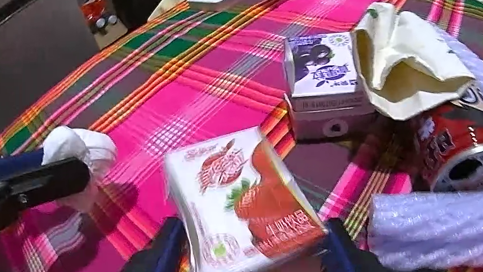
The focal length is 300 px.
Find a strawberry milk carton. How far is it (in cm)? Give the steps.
Pixel: (256, 232)
Edges: (188, 236), (308, 202)
Apparent size = sqrt((308 - 188)^2 + (236 - 202)^2) = 125 px
Real size ≈ 4.7 cm
Distance = focal length * real size / apparent size = 300 * 4.7 / 125 = 11.3 cm
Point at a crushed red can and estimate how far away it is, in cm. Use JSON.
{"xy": [463, 149], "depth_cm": 10.6}
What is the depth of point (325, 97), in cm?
16.0
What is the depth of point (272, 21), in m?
0.31
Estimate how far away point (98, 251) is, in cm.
15.5
